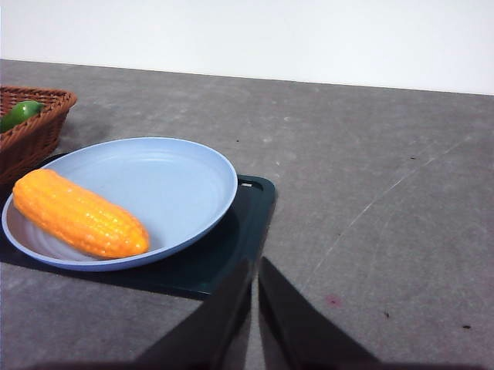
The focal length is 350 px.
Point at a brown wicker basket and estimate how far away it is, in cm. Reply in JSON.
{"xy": [28, 142], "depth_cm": 37.7}
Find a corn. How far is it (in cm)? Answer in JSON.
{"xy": [72, 213], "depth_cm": 26.2}
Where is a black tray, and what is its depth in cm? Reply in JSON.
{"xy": [189, 274], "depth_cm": 26.9}
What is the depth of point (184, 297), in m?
0.257
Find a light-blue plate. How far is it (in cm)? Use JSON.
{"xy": [175, 184], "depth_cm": 36.6}
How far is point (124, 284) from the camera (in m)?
0.264
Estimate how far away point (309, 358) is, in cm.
6.6
